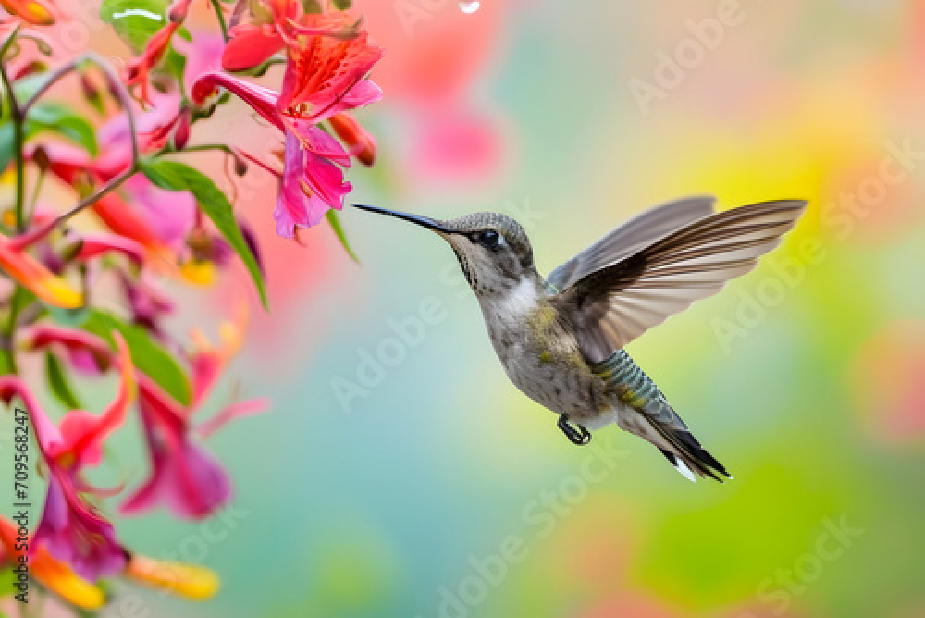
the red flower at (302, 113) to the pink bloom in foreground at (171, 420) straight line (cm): 8
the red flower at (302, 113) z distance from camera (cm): 28
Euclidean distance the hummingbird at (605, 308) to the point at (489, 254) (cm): 3
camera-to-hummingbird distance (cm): 34
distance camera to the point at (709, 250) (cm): 32
